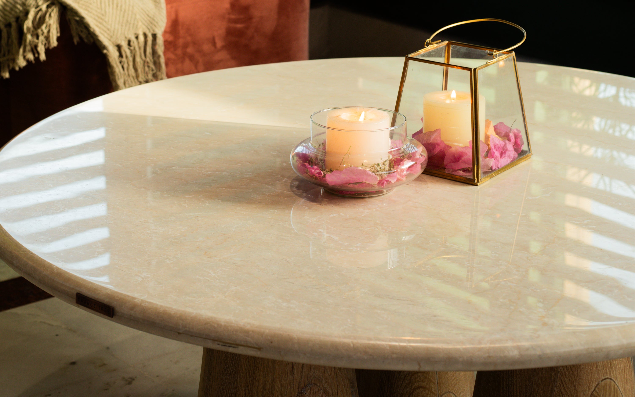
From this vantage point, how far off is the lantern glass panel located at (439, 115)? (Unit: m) 1.168 m.
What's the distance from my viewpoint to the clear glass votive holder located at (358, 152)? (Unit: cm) 107.8 cm.
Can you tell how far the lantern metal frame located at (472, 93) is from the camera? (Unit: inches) 44.7 in.
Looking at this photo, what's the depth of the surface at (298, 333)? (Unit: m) 0.858 m.
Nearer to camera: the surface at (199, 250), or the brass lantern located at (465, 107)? The surface at (199, 250).
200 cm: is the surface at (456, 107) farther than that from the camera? No.
